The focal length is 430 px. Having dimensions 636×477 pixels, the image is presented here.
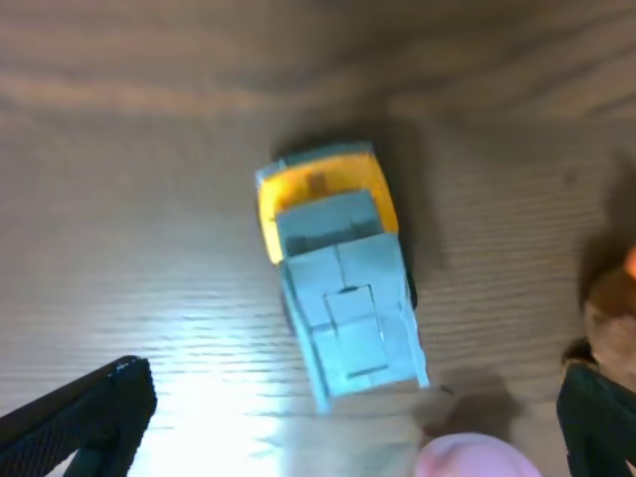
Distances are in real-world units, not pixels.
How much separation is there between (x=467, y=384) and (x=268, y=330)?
116mm

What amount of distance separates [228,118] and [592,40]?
19.2 cm

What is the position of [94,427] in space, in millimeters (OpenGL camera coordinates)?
(-40, -34, -80)

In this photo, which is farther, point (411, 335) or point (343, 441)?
point (343, 441)

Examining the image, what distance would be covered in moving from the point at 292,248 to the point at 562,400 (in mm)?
99

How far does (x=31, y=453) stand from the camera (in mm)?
66

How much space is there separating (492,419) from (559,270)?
9.3 centimetres

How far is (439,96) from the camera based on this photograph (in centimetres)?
21.7

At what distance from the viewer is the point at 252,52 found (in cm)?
21.6

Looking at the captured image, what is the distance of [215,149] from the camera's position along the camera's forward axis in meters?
0.223

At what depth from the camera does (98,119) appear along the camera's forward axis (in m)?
0.223

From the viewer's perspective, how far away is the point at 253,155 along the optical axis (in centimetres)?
22.3

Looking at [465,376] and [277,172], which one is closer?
[277,172]

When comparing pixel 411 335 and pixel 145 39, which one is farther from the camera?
pixel 145 39

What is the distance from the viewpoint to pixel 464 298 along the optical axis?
0.231 meters

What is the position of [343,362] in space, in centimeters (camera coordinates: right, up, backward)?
(1.0, -4.8, -16.8)

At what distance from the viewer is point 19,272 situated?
235mm
